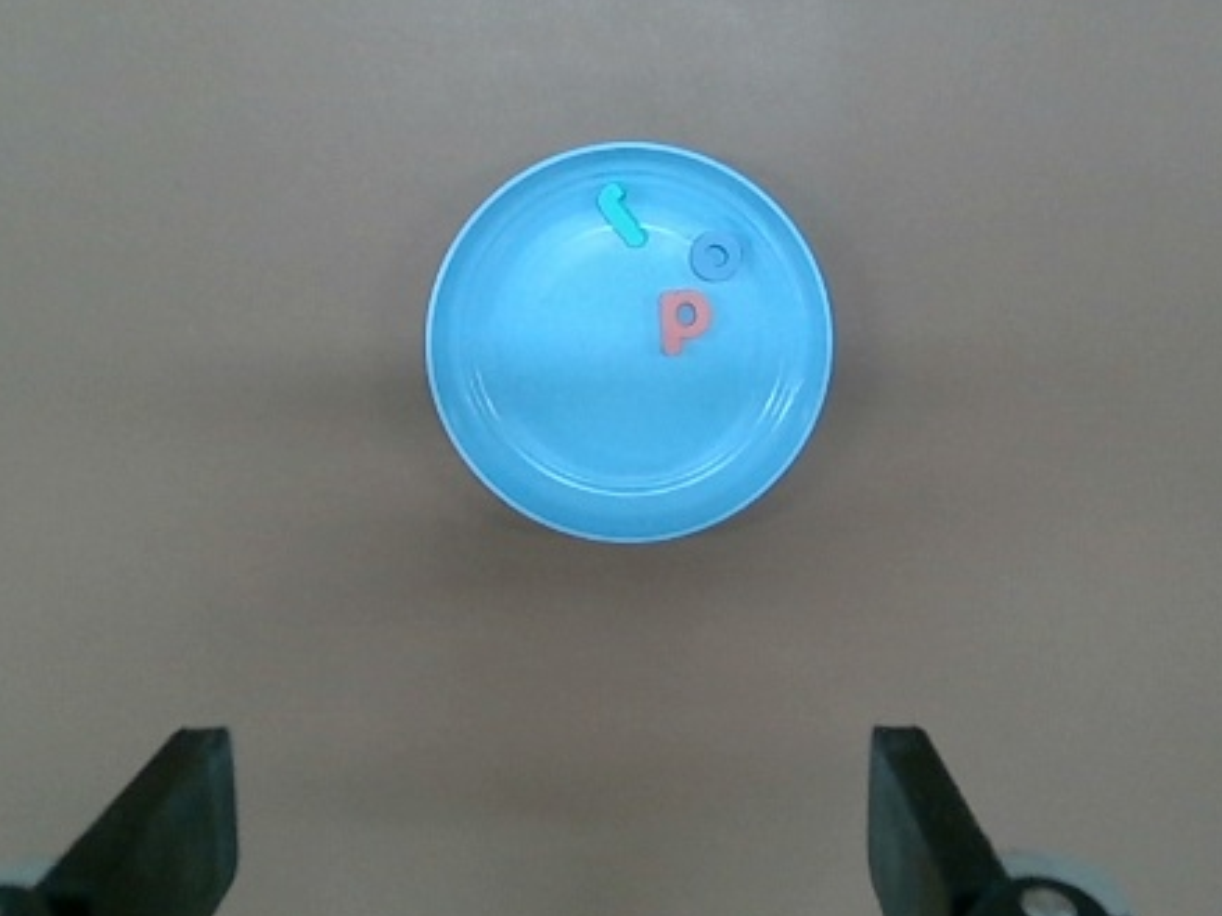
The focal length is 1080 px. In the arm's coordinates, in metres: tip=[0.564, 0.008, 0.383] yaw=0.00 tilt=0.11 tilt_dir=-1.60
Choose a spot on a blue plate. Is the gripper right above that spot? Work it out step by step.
Blue plate: pixel (630, 310)
Spot straight below the gripper: (604, 317)
Gap right in the picture ~ 0.013 m
Gap up in the picture ~ 0.004 m
Picture right, in the arm's axes = (cos(yaw), sin(yaw)) = (cos(0.00), sin(0.00)) = (1.000, 0.000)
Picture up, in the arm's axes = (-sin(yaw), cos(yaw)) = (0.000, 1.000)
Move = gap right * picture right + gap up * picture up = 0.013 * (1.000, 0.000) + 0.004 * (0.000, 1.000) = (0.013, 0.004) m
Goal = tip + move = (0.564, 0.008) + (0.013, 0.004) = (0.577, 0.012) m
Distance to move = sqrt(0.013**2 + 0.004**2) = 0.014 m
Lined up (within 0.02 m)? 0.014 < 0.02, so yes
